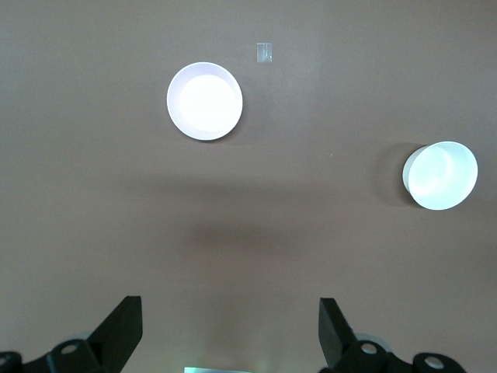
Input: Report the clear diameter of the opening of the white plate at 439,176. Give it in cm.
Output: ~11.5 centimeters.
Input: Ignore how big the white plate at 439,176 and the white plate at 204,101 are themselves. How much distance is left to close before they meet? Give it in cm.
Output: ~29.9 centimeters.
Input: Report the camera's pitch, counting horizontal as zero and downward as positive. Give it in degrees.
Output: ~77°.
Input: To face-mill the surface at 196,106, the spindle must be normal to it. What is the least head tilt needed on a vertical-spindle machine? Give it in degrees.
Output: ~2°.
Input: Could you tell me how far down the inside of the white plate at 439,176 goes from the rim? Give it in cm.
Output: ~2.7 centimeters.
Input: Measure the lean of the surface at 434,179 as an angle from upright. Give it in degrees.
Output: ~88°.
